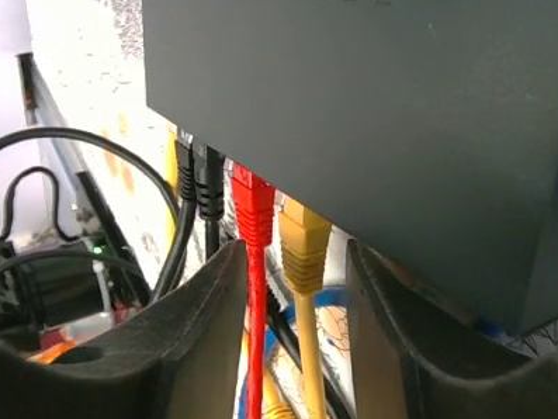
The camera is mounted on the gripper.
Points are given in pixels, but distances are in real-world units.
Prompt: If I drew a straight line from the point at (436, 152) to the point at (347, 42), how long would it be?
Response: Roughly 1.1 inches in a straight line.

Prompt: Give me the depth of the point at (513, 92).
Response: It's roughly 2.9 inches from the lens.

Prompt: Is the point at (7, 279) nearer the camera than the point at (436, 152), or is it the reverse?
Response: The closer one is the point at (436, 152).

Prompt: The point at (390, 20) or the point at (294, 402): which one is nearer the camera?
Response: That's the point at (390, 20).

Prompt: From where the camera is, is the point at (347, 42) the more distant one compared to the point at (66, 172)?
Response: No

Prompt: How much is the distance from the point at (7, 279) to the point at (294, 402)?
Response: Around 10.7 inches.

